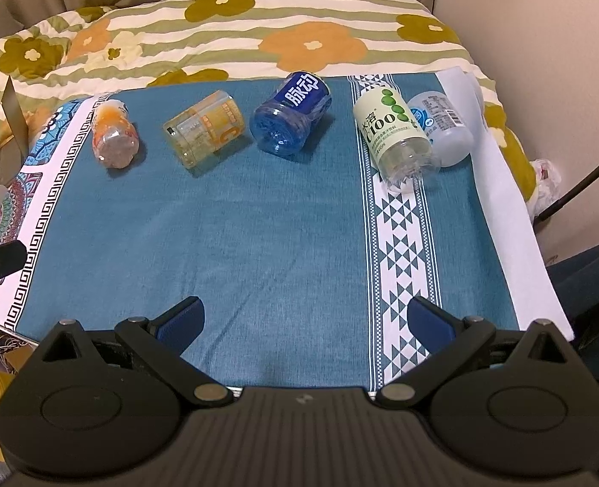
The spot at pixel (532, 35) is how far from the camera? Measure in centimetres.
about 55.2 cm
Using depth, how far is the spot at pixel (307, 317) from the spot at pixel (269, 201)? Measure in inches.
about 4.9 in
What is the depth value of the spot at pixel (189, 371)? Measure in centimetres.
about 6.6 cm
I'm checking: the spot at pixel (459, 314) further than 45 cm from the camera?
no
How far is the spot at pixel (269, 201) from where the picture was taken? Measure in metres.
about 0.323 m
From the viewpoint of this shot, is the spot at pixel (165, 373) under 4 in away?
yes
